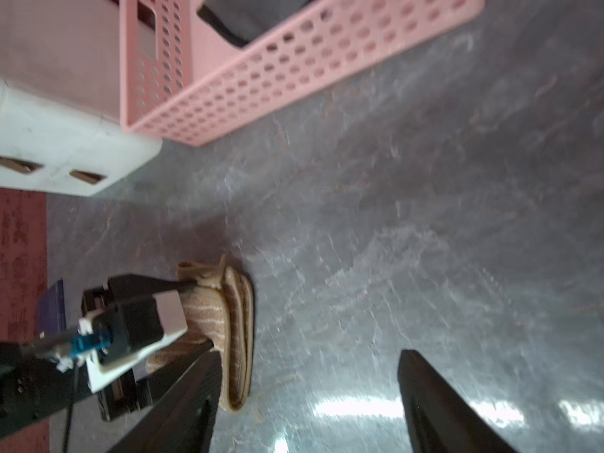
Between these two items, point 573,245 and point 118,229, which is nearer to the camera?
point 573,245

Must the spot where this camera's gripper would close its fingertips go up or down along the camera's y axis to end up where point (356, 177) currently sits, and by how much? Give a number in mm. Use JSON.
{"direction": "up", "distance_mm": 89}

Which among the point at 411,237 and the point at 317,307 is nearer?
the point at 411,237

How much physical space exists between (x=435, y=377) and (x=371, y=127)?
7.22 inches

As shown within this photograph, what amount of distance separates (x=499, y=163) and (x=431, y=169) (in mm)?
41

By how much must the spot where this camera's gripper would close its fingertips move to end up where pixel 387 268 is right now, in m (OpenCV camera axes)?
(0.066, -0.019, 0.105)

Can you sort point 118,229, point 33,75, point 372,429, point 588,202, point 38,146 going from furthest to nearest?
point 118,229, point 38,146, point 33,75, point 372,429, point 588,202

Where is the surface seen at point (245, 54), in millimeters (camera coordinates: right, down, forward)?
(-41, -117, 184)

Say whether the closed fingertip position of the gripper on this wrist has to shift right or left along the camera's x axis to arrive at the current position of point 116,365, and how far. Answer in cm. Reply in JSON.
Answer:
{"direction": "left", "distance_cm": 13.8}

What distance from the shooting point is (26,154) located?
333 millimetres

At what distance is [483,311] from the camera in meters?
0.17

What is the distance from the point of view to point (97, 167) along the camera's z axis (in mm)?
393

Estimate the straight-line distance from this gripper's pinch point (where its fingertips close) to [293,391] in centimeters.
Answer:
17.2

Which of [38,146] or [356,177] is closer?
[356,177]

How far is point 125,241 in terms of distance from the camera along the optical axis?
41.9 cm

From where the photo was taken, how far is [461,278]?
0.17m

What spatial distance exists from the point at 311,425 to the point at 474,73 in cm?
29.5

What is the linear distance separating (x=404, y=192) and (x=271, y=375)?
204 millimetres

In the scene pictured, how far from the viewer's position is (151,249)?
0.38 m

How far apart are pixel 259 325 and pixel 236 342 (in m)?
0.03

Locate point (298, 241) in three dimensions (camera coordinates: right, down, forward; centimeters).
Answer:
(-0.3, 1.3, 24.6)

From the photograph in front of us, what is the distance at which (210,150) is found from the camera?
0.32m

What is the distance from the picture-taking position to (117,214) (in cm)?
43.9

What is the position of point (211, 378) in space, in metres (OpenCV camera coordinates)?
(-0.032, 0.050, 0.090)

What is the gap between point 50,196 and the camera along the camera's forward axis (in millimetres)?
624

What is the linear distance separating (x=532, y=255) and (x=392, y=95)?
145mm

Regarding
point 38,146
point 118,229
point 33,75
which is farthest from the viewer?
point 118,229
